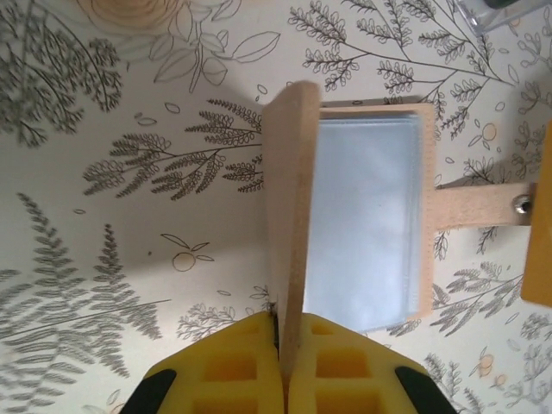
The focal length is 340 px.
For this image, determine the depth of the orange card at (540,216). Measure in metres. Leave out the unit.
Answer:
0.152
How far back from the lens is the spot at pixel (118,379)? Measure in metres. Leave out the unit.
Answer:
0.131
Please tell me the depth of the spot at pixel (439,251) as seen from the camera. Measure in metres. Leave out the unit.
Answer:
0.171
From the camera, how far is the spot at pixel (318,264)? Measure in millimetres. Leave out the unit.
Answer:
138
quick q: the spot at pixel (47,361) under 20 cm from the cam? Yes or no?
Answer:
yes
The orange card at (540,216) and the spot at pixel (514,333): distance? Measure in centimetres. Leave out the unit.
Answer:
8.9
